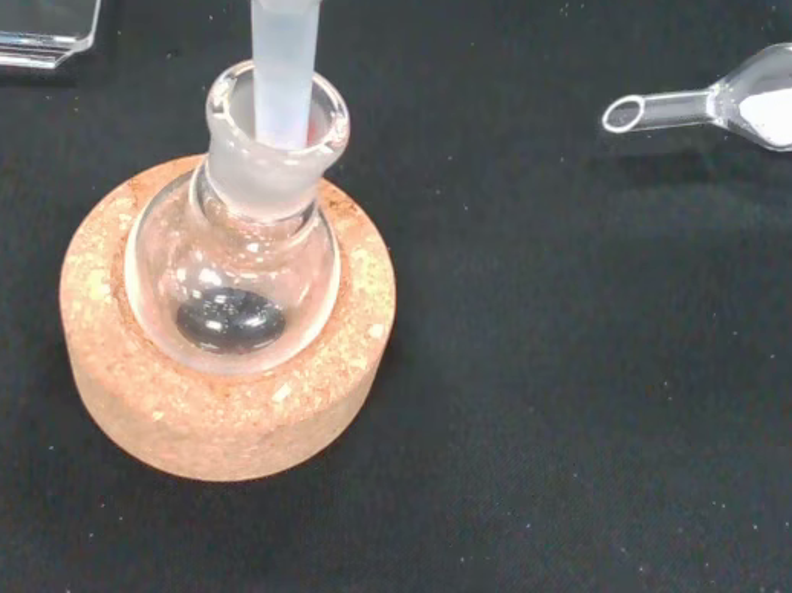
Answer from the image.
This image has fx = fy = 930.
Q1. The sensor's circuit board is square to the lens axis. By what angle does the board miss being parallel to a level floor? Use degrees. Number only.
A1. 34

